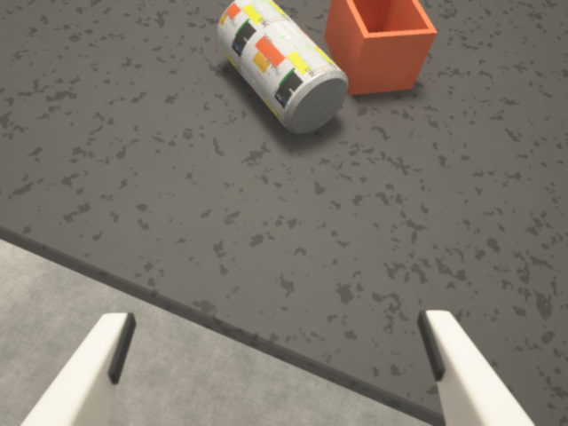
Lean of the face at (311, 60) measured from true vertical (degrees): 90°
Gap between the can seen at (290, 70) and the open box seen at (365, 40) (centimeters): 2.5 centimetres
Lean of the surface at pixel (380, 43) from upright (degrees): 0°
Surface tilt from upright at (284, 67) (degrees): 54°
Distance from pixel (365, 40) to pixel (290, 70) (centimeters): 7.7 centimetres
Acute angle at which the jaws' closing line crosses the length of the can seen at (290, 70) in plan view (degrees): 57°
